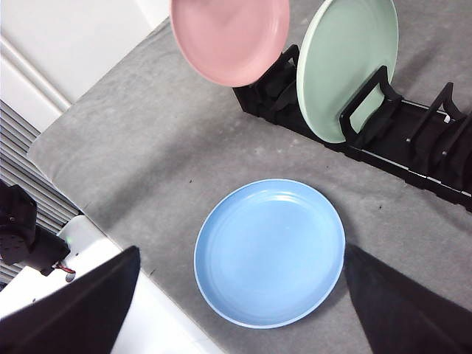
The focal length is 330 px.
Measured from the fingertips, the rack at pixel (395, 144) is 40.4 centimeters away.
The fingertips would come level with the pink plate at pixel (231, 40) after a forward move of 42.3 centimeters.
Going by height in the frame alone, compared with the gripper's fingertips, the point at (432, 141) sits higher.
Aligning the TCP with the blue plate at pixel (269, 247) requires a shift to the right.
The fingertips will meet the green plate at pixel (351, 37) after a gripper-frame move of 14.1 centimeters to the right, 8.3 centimeters up and 36.2 centimeters forward.
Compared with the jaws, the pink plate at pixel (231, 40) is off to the left.
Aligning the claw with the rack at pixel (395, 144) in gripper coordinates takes 21.2 centimeters to the right and 5.4 centimeters down.
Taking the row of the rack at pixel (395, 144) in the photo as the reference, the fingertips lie below it.
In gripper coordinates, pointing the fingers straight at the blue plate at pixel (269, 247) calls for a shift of 3.6 centimeters to the right and 17.6 centimeters down.
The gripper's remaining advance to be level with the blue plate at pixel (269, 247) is 27.2 centimeters.
